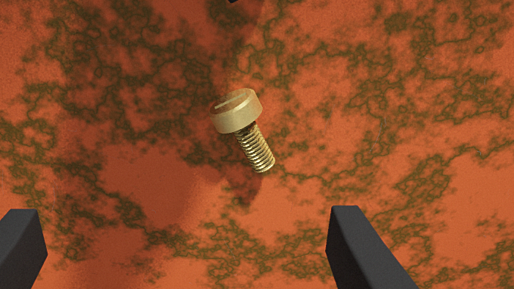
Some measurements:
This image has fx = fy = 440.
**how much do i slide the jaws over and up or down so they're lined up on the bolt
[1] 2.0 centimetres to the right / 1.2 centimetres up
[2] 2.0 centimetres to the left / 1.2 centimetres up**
[1] 2.0 centimetres to the right / 1.2 centimetres up

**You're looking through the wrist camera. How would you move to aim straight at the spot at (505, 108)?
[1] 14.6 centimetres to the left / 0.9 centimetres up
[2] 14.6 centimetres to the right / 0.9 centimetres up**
[2] 14.6 centimetres to the right / 0.9 centimetres up

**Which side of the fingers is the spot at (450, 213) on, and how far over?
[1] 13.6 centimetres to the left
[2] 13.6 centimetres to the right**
[2] 13.6 centimetres to the right

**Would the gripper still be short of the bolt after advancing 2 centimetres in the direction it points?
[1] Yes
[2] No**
[1] Yes

